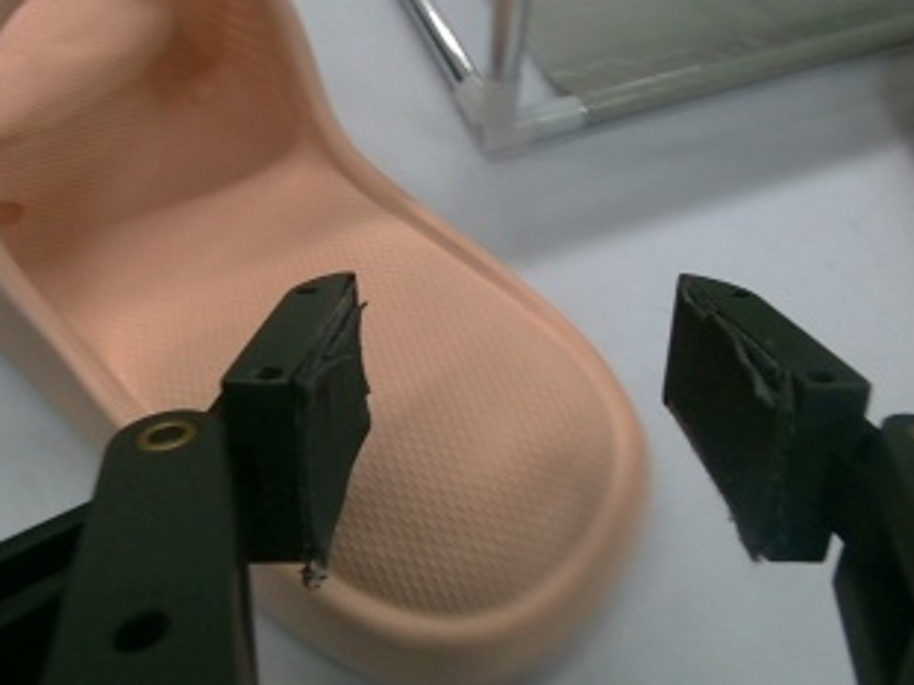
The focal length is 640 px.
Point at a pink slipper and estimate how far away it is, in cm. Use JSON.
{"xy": [124, 180], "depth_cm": 17.0}
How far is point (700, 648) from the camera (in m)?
0.138
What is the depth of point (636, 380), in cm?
17.0
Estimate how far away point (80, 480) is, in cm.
15.1
